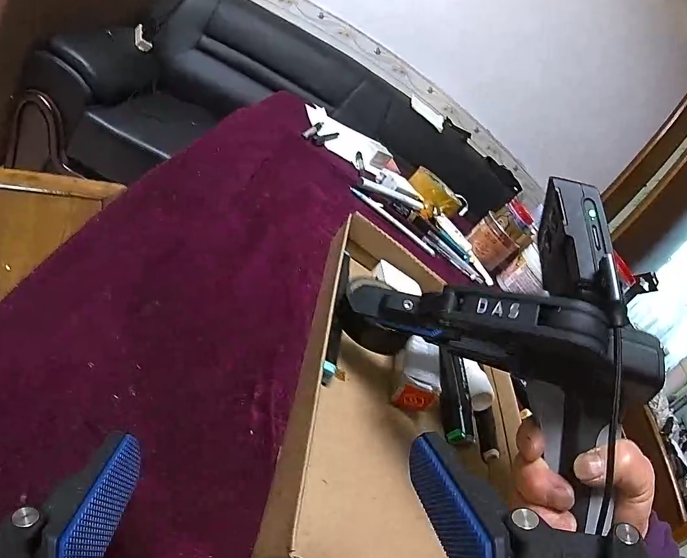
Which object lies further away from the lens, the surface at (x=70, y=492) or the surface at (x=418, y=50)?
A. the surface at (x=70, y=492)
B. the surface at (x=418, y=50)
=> B. the surface at (x=418, y=50)
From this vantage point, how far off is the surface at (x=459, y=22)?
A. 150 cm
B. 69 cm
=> A. 150 cm
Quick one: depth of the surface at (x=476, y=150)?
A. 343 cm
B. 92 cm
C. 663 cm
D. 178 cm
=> D. 178 cm
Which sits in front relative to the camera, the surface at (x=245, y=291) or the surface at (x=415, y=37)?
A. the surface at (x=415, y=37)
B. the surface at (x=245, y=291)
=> B. the surface at (x=245, y=291)
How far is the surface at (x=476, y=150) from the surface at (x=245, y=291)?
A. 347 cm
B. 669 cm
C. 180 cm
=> C. 180 cm
